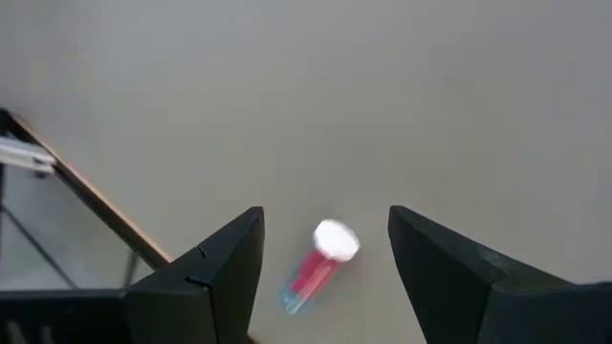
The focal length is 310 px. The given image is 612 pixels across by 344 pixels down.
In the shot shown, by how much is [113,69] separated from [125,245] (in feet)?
0.552

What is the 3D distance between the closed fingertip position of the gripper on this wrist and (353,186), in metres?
0.081

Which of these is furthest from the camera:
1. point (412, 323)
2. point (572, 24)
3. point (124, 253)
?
point (124, 253)

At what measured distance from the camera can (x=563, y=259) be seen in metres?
0.144

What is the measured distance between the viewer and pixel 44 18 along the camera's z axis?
318 millimetres

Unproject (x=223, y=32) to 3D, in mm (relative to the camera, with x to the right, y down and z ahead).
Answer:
(-57, -96, 217)

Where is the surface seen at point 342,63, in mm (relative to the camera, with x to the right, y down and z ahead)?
(22, -62, 181)

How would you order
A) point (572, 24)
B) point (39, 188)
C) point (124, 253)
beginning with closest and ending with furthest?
point (572, 24), point (124, 253), point (39, 188)

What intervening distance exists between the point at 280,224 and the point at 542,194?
5.87 inches

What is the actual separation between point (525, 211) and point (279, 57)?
16.1 cm

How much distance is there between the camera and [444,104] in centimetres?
15.9

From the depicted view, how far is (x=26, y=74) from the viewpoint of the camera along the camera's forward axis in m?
0.351

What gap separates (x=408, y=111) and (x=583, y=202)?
0.088 metres

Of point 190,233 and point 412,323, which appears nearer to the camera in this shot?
point 412,323

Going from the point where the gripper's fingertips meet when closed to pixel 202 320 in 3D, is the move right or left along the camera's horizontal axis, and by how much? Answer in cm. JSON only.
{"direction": "left", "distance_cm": 3.0}

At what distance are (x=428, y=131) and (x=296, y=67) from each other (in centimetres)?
8.8

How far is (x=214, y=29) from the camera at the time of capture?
0.722 ft

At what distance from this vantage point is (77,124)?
1.044 feet

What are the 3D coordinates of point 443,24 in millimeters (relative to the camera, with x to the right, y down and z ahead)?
(69, -73, 155)

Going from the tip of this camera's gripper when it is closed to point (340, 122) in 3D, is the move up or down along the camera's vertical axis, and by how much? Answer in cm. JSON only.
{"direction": "up", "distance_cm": 4.7}

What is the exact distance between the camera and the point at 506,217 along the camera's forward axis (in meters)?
0.153

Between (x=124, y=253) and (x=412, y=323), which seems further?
(x=124, y=253)

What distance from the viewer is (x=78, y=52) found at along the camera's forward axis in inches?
11.76

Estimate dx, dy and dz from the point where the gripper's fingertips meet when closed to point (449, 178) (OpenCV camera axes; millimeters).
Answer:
(65, -14, 53)

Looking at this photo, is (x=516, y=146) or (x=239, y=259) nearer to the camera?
(x=239, y=259)

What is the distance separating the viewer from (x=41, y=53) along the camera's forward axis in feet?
1.083

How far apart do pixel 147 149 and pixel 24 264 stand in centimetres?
34.3
